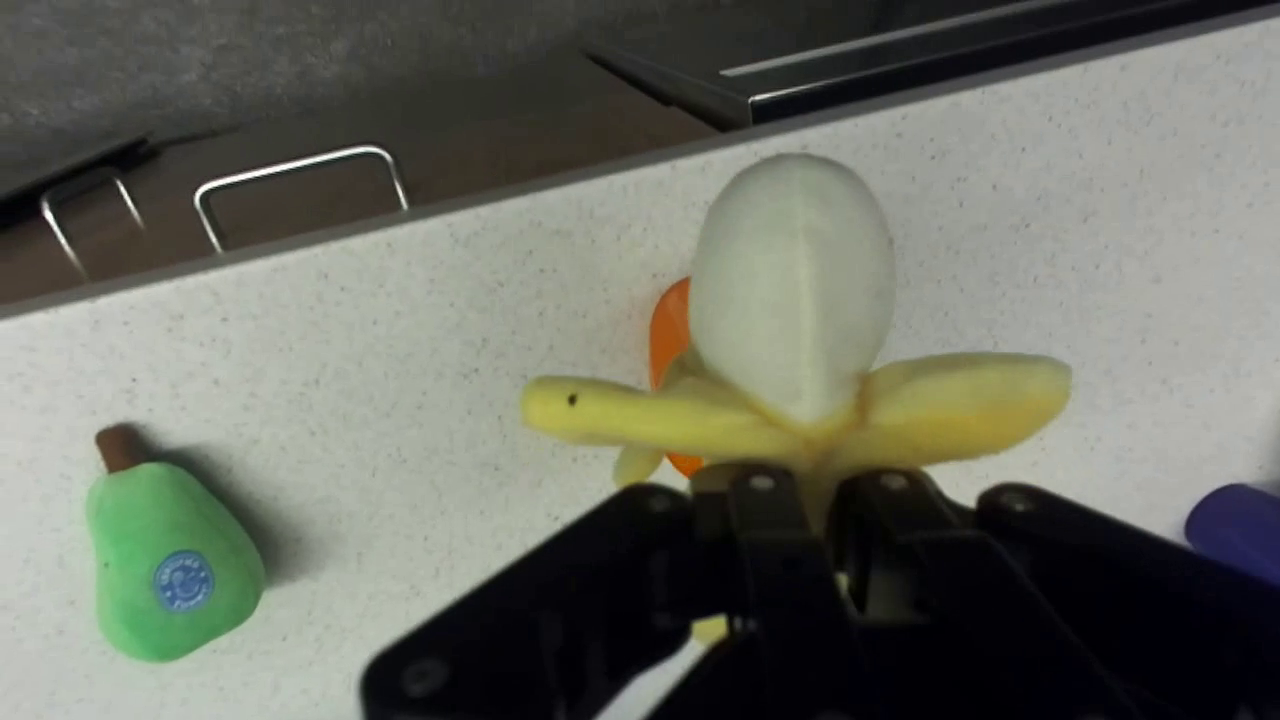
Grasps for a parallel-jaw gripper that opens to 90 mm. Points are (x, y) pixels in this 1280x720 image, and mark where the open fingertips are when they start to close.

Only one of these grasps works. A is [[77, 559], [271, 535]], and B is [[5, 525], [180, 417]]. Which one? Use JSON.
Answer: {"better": "A", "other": "slips"}

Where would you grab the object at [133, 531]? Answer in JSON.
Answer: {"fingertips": [[75, 561], [276, 540]]}

